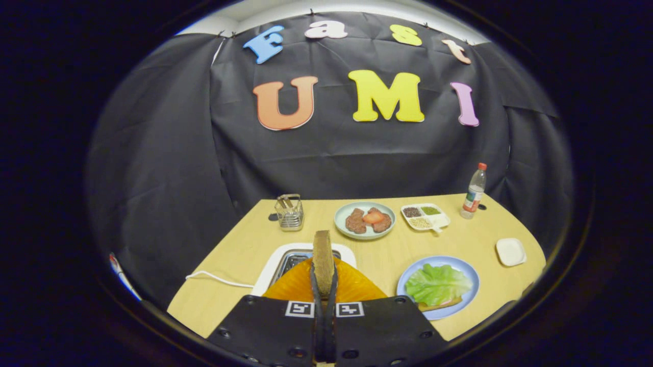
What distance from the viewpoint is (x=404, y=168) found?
29.76 inches

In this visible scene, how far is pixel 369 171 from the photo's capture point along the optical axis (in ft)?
2.54

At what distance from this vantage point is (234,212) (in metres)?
0.83

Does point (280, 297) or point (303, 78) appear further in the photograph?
point (303, 78)

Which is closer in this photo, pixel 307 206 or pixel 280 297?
pixel 280 297

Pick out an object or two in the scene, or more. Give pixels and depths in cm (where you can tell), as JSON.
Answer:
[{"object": "white divided tray", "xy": [425, 215], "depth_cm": 50.4}, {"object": "white cord", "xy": [215, 277]}, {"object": "pale wooden table", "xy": [387, 250], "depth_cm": 39.9}, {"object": "round blue plate", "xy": [474, 279]}, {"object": "red cap", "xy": [482, 166]}, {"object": "wire basket", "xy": [289, 211]}]

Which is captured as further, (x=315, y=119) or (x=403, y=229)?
(x=315, y=119)

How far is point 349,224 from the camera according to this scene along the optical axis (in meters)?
0.51

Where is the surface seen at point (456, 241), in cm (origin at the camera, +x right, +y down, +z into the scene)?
(38.4, 19.2, 36.5)

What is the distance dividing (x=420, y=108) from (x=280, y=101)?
0.69 metres

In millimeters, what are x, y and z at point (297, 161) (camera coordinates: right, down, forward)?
(-164, -141, 771)

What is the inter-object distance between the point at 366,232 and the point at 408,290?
0.26 meters

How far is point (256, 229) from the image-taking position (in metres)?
0.52

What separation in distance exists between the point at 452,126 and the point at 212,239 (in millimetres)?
1433

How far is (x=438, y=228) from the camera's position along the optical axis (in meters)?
0.43

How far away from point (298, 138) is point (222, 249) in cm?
61.9

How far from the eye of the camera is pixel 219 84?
21.51 inches

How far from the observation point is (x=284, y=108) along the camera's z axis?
676mm
